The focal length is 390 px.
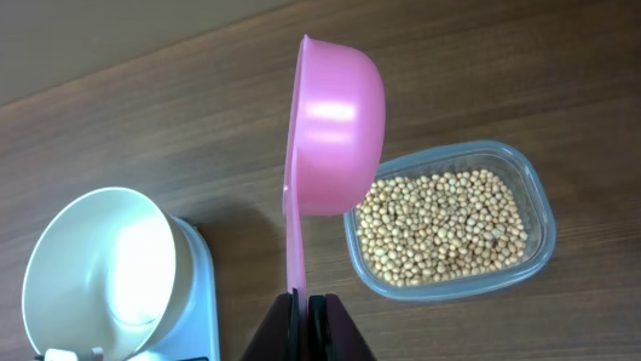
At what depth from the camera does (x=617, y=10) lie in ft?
1.360

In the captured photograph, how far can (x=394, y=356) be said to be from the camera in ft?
1.205

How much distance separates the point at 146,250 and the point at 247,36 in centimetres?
30.7

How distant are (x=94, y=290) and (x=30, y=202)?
0.722 feet

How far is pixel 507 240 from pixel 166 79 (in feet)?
1.545

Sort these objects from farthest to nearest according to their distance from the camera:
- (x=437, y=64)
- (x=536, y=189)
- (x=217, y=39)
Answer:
(x=217, y=39) → (x=437, y=64) → (x=536, y=189)

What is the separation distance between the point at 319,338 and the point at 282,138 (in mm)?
402

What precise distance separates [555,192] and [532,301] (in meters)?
0.104

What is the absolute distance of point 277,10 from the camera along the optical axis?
1.744 feet

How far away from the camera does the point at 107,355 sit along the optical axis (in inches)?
14.44

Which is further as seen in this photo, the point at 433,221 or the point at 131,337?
the point at 131,337

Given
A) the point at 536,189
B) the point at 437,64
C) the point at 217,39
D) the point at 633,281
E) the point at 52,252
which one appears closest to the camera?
the point at 536,189

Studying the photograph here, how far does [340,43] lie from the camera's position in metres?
0.489

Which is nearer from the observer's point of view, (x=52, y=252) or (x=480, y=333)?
(x=480, y=333)

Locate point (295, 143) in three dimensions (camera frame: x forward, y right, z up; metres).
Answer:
(0.126, -0.008, 0.012)

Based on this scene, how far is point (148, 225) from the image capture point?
417 millimetres

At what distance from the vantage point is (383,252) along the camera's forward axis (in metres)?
0.329

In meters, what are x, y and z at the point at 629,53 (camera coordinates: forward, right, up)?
(0.398, 0.312, 0.128)

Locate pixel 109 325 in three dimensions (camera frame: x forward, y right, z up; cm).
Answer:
(40.5, -22.1, -15.1)

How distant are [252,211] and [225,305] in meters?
0.105

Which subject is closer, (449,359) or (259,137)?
(449,359)

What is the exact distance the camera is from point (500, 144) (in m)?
0.326

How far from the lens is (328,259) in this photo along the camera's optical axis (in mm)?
410
